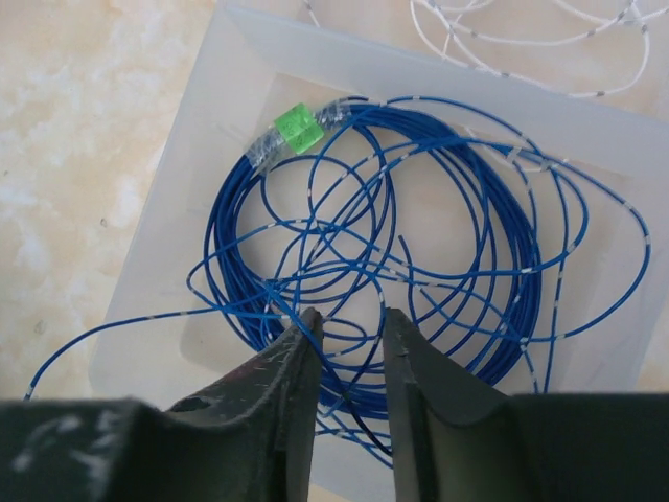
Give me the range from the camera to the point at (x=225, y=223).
201 mm
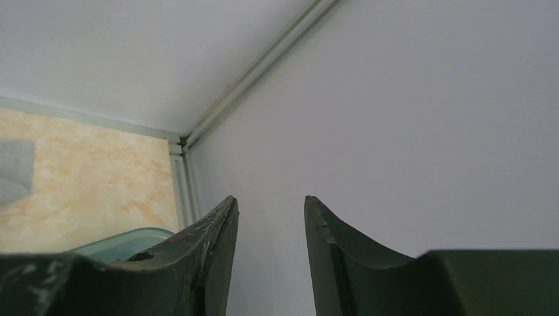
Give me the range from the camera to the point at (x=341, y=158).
413 mm
